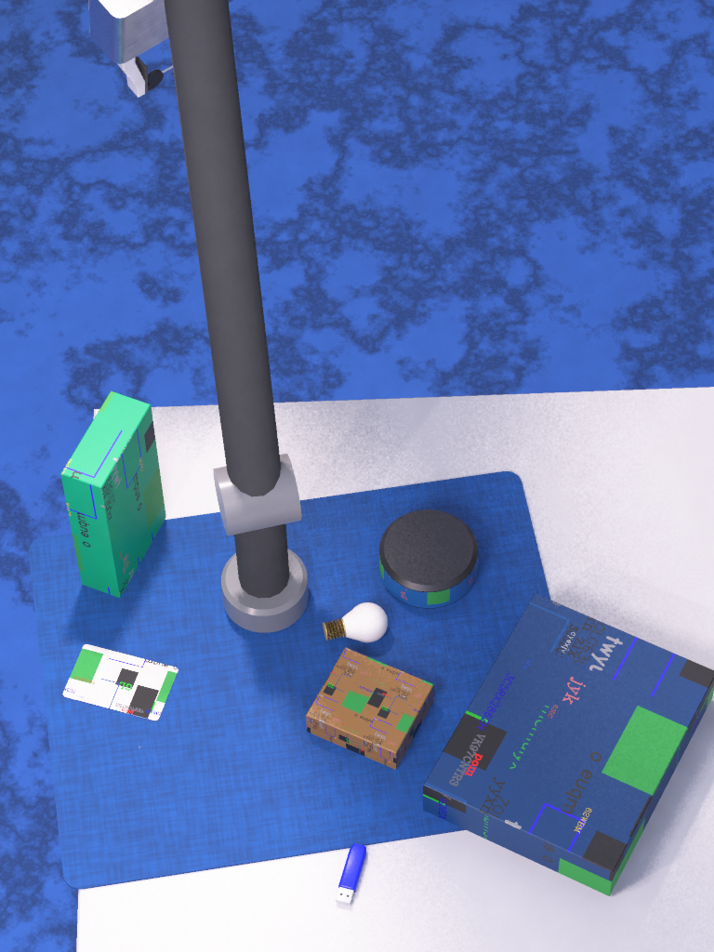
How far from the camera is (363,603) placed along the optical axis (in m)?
2.168

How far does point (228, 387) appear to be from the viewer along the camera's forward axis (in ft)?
6.462

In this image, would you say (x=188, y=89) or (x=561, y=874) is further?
(x=561, y=874)

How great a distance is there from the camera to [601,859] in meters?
2.011

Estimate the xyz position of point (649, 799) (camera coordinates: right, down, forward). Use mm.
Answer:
(234, 259, 2040)

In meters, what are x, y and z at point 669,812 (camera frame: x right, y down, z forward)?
(0.256, 0.275, 2.086)

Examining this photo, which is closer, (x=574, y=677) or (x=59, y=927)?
(x=574, y=677)

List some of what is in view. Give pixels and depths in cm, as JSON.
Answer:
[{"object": "box", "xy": [569, 743], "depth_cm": 207.1}, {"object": "card", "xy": [120, 682], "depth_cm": 216.1}]

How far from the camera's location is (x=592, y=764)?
2060 mm

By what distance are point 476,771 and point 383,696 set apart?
109 millimetres

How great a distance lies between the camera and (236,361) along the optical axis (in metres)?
1.948

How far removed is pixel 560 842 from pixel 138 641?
0.413 m

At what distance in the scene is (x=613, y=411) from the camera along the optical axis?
7.614 feet

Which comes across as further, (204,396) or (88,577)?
(204,396)

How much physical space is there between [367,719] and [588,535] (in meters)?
0.281

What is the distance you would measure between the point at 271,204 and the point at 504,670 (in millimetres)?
1719

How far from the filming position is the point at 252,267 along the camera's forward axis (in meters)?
1.897

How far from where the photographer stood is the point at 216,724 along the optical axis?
2137mm
